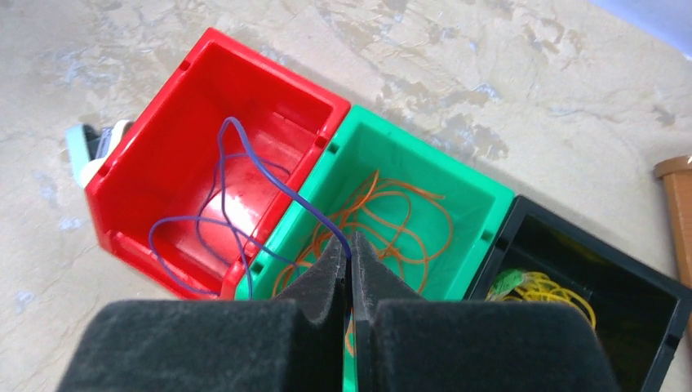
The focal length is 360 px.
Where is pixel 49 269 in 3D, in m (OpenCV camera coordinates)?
(-0.256, 0.057, 0.295)

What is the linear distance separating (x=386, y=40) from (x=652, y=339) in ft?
1.003

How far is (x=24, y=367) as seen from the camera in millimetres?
280

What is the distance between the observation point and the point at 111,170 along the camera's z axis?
22.9 cm

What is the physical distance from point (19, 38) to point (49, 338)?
28.4 cm

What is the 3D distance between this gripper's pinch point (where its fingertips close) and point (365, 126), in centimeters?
10.6

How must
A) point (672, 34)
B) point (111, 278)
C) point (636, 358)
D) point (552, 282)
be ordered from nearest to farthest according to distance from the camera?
point (636, 358) < point (552, 282) < point (111, 278) < point (672, 34)

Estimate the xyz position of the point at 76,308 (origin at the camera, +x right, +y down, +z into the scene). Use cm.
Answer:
(-22.8, 8.8, 28.9)

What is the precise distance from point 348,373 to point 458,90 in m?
0.300

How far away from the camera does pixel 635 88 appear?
1.064ft

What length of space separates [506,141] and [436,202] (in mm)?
90

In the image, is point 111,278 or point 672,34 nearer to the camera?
point 111,278

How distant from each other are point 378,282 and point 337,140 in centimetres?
15.4

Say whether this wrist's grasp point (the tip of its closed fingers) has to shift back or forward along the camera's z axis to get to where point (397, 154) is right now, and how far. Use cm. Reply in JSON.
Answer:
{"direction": "forward", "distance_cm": 9.6}

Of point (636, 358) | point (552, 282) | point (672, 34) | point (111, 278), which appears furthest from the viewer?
point (672, 34)

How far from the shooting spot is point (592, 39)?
0.335 metres

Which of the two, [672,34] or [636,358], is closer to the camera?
[636,358]

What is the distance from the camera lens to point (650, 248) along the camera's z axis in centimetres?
29.4

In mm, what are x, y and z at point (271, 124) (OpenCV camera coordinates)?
(-73, -69, 317)

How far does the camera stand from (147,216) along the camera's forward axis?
283mm

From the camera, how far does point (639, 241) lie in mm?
295

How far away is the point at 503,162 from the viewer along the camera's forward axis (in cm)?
31.1

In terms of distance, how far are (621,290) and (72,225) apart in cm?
43.5

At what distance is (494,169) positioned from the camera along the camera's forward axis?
12.18 inches

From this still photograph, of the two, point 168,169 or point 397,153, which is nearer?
point 397,153

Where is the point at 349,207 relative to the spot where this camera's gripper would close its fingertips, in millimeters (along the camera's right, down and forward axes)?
(-1, -10, 138)

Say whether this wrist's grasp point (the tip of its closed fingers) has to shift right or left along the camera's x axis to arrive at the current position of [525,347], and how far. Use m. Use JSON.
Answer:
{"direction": "right", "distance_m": 0.017}
